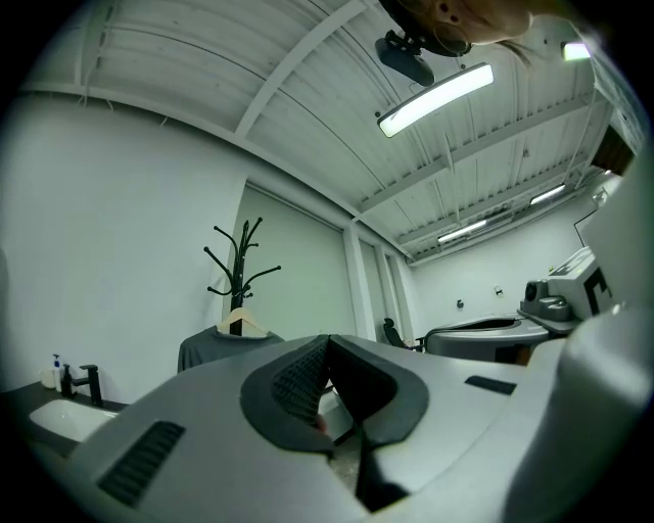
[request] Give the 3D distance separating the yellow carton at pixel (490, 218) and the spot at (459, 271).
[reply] There isn't a yellow carton in this view.
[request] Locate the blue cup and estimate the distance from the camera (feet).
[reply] I can't spot any blue cup.
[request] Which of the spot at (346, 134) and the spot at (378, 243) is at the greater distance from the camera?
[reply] The spot at (378, 243).
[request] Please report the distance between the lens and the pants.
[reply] I can't find the pants in this picture.
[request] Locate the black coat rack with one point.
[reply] (236, 269)
